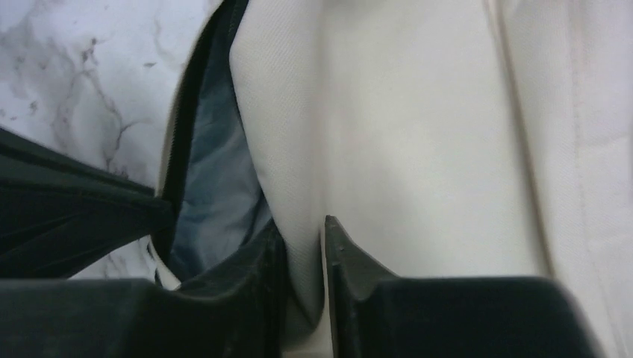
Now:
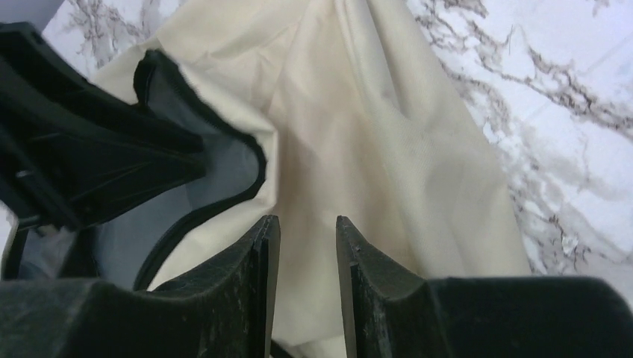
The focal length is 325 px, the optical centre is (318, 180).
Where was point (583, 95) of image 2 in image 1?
out of view
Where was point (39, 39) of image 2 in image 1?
moved
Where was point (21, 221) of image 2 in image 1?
moved
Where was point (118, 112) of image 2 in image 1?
moved
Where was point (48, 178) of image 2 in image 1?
moved
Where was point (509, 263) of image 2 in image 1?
out of view
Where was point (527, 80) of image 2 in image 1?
out of view
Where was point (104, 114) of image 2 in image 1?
moved
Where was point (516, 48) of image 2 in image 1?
out of view
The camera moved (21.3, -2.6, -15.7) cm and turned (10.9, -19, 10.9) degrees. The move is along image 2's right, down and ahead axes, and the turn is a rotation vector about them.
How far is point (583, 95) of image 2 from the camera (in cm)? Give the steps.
Same point in image 1: out of view, so can't triangulate
Estimated depth ≈ 20.9 cm
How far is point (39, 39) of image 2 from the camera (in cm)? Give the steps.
Same point in image 1: it moved, so can't triangulate
Estimated depth ≈ 18.3 cm
